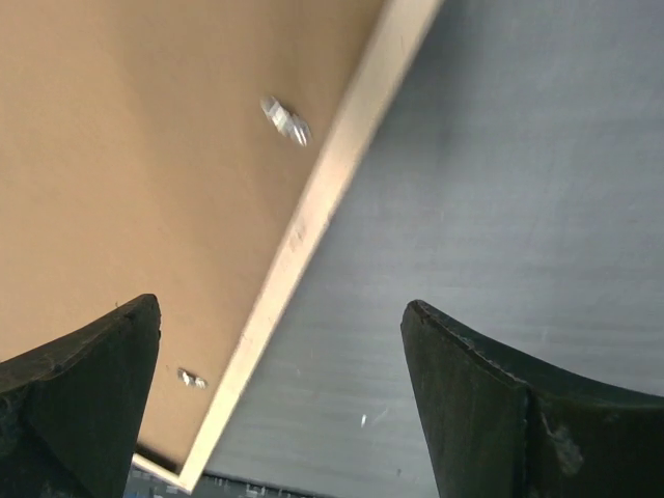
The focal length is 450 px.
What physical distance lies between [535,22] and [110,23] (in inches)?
7.03

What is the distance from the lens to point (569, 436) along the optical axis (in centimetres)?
6.5

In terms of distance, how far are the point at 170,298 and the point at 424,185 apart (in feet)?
0.559

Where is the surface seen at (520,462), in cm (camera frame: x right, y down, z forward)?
(3.2, 3.6, 7.8)

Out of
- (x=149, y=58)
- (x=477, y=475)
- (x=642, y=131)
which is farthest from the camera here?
(x=149, y=58)

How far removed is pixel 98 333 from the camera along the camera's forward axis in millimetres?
102

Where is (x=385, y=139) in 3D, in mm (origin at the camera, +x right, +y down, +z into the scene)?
(23, -48, 202)

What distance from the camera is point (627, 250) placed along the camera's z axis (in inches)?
8.01

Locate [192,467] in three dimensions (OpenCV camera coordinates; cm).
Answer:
(-12.0, 18.7, 37.1)

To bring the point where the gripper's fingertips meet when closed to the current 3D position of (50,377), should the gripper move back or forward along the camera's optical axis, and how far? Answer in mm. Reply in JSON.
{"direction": "back", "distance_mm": 71}

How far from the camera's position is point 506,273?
0.221 meters

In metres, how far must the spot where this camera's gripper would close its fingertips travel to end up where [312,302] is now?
0.109

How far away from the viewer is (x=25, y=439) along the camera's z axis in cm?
6.8

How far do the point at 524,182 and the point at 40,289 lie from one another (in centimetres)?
30.5

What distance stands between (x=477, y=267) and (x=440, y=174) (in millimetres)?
50

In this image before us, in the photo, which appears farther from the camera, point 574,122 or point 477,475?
point 574,122

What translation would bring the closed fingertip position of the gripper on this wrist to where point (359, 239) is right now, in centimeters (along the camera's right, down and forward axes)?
(3.1, -2.5, 8.1)

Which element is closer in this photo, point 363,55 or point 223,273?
point 363,55

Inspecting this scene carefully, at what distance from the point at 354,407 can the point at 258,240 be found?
0.426 feet

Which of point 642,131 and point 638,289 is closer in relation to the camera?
point 642,131

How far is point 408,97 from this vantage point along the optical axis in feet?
0.625

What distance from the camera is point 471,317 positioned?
0.238m

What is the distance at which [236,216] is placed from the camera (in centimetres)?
23.9

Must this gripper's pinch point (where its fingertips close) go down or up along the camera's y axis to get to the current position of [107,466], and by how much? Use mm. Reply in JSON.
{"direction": "down", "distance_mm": 32}

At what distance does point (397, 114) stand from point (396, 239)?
0.060 meters

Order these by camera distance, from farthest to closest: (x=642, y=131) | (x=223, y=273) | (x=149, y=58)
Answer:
(x=223, y=273), (x=149, y=58), (x=642, y=131)

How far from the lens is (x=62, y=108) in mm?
220
